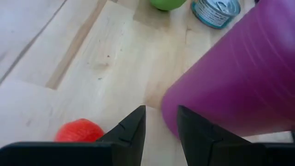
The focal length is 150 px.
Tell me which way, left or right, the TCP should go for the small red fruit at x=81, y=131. Left.
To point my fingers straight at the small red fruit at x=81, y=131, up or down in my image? Down.
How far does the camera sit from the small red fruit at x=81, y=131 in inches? 4.1 in.
